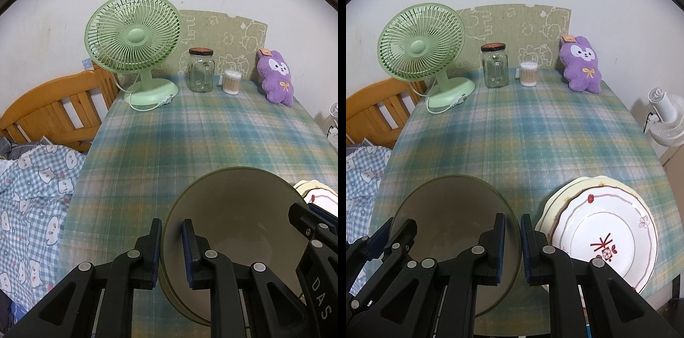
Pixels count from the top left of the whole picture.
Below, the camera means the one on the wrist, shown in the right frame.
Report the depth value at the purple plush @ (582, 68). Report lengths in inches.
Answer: The camera is 15.7in from the purple plush @ (582, 68).
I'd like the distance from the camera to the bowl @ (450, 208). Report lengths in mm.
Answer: Close to 153mm.
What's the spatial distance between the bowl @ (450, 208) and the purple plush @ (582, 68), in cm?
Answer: Roughly 51.5cm in a straight line.
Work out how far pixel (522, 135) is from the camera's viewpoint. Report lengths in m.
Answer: Estimated at 0.337m.
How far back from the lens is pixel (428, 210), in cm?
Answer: It's roughly 14.5cm from the lens.
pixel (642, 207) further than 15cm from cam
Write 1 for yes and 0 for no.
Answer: 1
